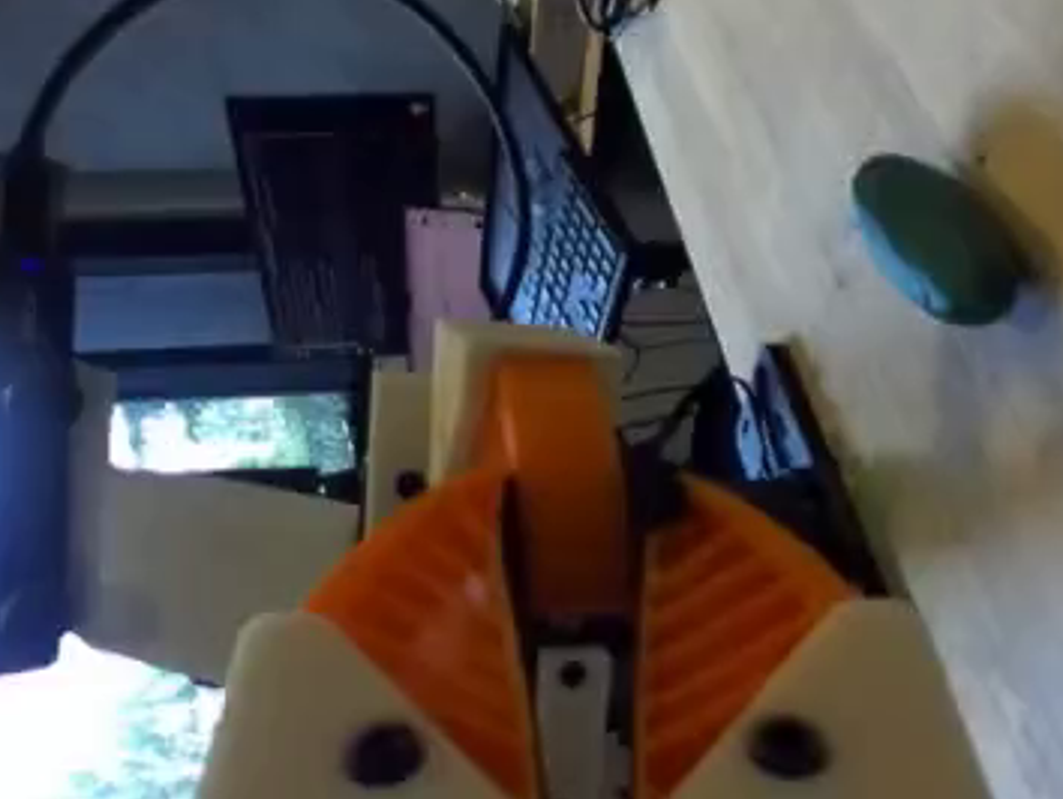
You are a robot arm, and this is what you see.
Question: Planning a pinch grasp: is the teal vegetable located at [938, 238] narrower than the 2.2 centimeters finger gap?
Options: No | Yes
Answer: No

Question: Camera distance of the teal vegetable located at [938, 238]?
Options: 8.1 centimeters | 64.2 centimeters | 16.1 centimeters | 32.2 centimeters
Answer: 32.2 centimeters

